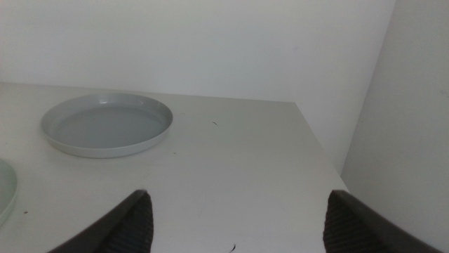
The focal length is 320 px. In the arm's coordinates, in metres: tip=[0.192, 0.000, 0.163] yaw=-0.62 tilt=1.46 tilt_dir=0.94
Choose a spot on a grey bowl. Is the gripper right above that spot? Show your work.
Grey bowl: pixel (106, 125)
Going straight down, the gripper lands: below the image
Error right in the image ~ -0.178 m
Error up in the image ~ 0.354 m
Image right, in the arm's axes = (cos(yaw), sin(yaw)) = (cos(-0.62), sin(-0.62)) = (0.814, -0.581)
Image up, in the arm's axes = (-sin(yaw), cos(yaw)) = (0.581, 0.814)
Move = error right * image right + error up * image up = -0.178 * (0.814, -0.581) + 0.354 * (0.581, 0.814) = (0.061, 0.392) m
Goal = tip + move = (0.192, 0.000) + (0.061, 0.392) = (0.253, 0.392) m
Length of the move = sqrt(0.061**2 + 0.392**2) = 0.397 m
Lined up (within 0.02 m)? 0.397 >= 0.02, so no
